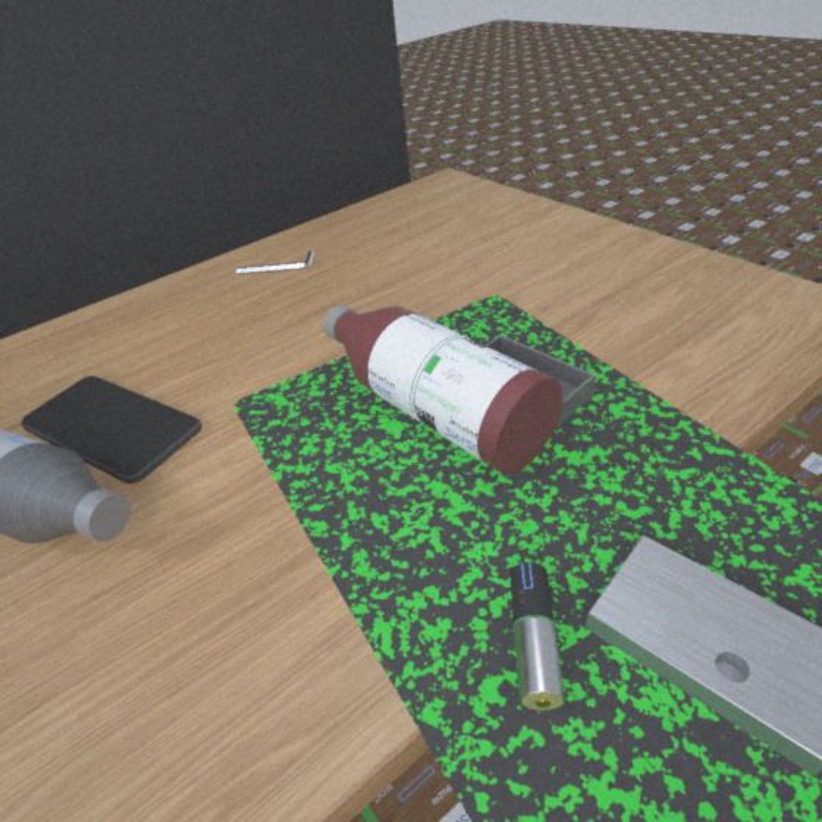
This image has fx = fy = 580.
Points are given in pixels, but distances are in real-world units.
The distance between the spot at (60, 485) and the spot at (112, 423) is 118 millimeters.
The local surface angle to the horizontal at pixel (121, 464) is 1°.
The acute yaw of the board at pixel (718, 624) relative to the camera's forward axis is 43°.
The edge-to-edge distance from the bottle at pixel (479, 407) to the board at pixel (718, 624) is 91 millimeters.
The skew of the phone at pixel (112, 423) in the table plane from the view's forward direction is 54°.
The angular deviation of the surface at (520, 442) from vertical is 0°.
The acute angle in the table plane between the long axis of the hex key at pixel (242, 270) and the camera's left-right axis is 1°.
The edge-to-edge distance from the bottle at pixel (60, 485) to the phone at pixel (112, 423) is 19 millimeters.
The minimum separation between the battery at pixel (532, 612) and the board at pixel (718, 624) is 17 millimeters.
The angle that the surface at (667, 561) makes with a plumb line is 90°.
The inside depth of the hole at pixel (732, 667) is 11 millimeters.
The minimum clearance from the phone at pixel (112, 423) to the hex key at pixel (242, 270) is 204 millimeters.
